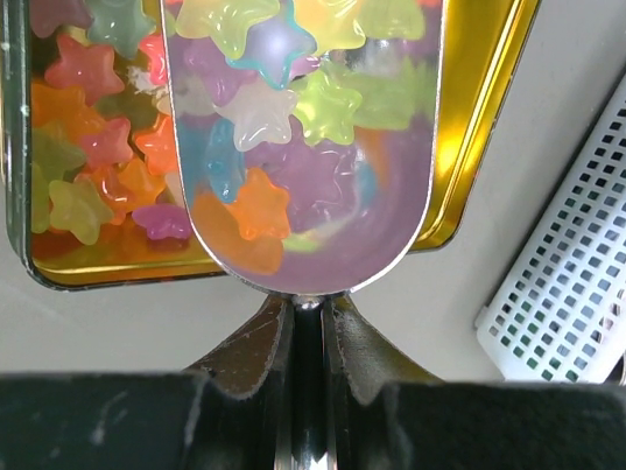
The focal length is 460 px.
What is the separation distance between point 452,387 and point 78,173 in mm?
141

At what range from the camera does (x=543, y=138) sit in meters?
0.317

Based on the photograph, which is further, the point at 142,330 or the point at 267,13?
the point at 142,330

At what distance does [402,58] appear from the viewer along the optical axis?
0.105m

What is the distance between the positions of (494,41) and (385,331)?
0.655 ft

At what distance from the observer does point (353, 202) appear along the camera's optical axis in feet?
0.375

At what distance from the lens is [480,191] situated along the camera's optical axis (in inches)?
11.93

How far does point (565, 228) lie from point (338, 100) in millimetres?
291

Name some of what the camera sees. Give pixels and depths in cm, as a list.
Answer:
- gold tin (470, 91): 18.9 cm
- metal scoop (313, 114): 10.8 cm
- candies (301, 9): 10.1 cm

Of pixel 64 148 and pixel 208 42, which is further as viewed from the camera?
pixel 64 148

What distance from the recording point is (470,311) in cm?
37.2

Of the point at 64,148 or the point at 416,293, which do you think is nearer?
the point at 64,148

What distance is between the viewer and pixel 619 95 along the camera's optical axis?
0.328 m

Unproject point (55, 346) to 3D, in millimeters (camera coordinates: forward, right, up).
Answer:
(185, -103, -45)

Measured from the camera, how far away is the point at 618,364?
33.6 centimetres

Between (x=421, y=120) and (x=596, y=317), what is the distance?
25.7 centimetres

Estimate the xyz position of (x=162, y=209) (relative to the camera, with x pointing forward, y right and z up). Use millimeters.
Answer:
(164, -54, 9)

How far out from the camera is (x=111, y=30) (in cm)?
13.8
